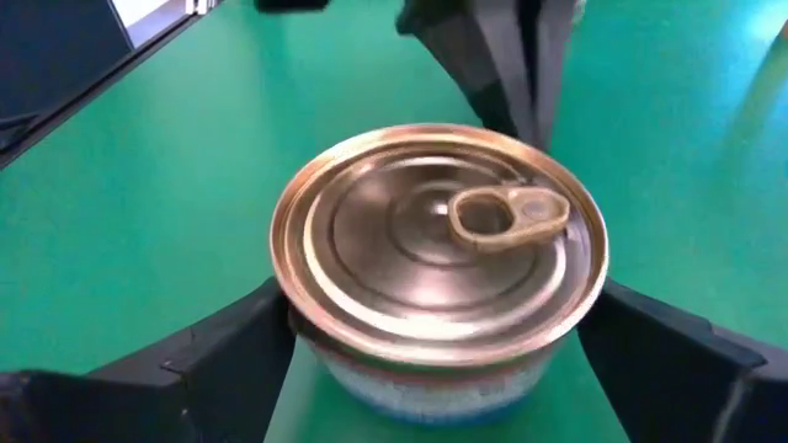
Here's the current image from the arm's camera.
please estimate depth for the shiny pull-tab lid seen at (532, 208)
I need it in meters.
About 0.099 meters.
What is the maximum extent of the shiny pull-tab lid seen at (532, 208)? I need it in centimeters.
Roughly 2.8 centimeters at its longest.
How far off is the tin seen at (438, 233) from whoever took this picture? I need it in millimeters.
It's about 99 millimeters away.
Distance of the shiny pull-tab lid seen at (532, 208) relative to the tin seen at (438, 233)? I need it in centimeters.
I'd say 2.4 centimeters.
